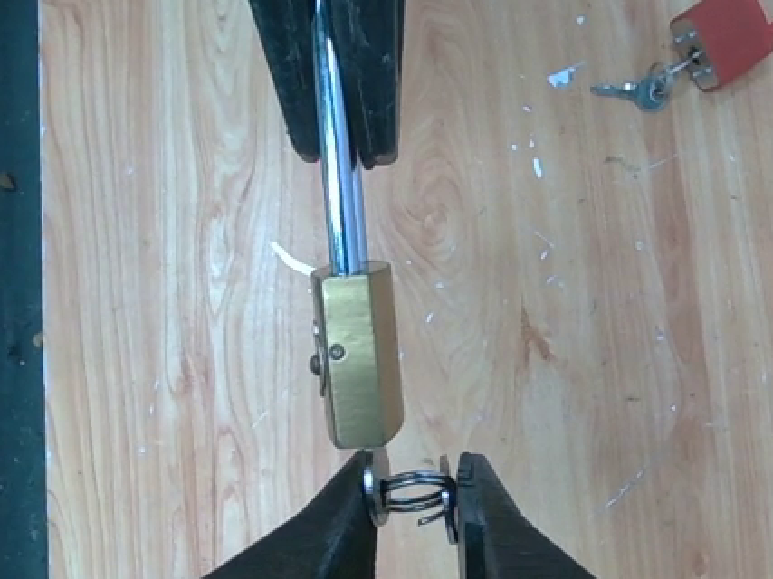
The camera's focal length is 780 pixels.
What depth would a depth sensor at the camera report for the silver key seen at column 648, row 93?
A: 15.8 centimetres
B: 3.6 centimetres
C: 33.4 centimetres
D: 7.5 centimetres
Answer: C
